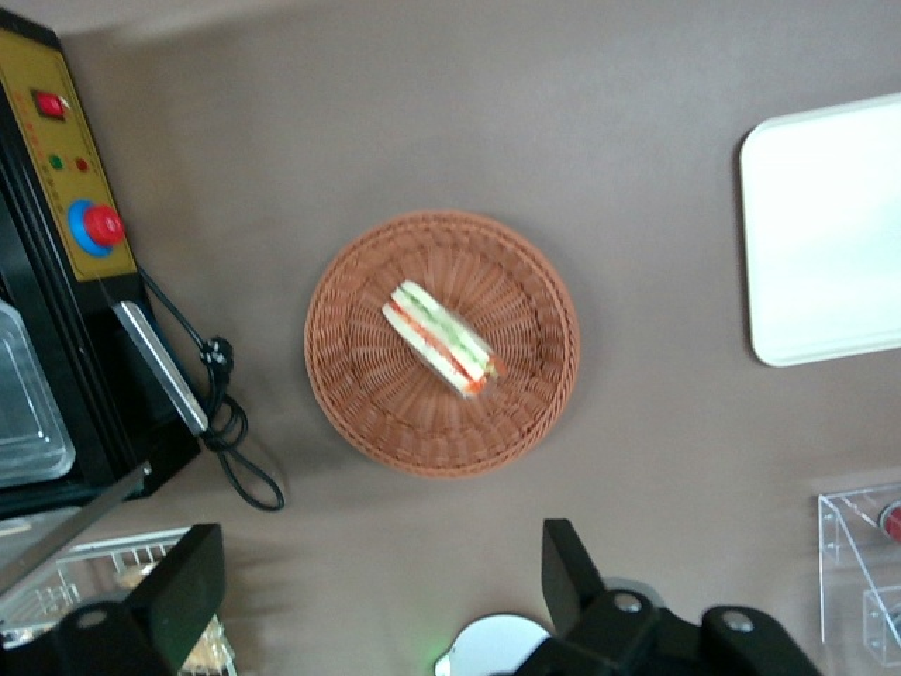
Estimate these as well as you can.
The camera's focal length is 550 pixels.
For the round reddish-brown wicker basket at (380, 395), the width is 292 millimeters.
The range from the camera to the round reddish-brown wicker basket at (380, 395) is 643 millimeters.
